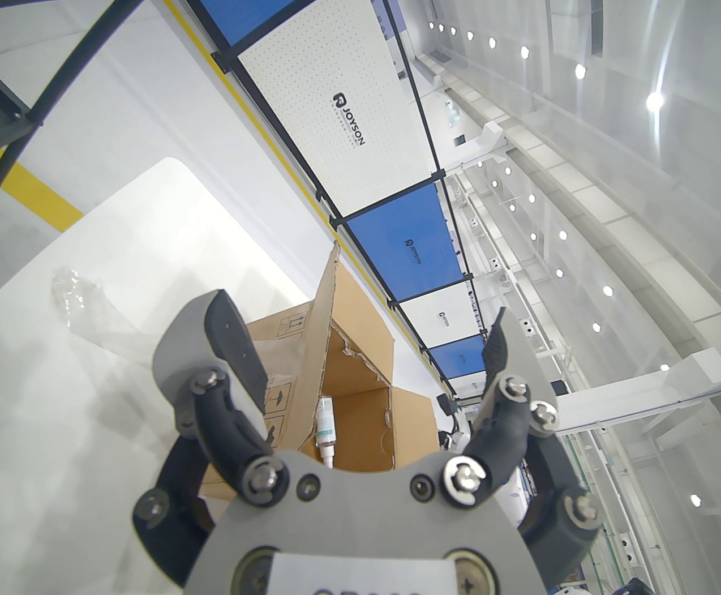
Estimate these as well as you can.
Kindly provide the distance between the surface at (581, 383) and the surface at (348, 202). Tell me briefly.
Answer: Straight line: 649 cm.
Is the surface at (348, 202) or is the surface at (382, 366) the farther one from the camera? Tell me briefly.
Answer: Farther: the surface at (348, 202)
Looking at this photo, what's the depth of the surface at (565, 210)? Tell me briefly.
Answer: Approximately 578 cm.
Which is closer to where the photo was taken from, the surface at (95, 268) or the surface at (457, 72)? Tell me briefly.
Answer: The surface at (95, 268) sits closer.
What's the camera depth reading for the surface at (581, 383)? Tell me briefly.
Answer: I'd estimate 567 cm.
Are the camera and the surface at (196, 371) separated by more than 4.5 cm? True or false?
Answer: true
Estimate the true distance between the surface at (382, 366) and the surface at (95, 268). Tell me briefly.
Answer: 49 cm
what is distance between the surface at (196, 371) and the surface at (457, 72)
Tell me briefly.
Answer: Estimated: 1003 cm.
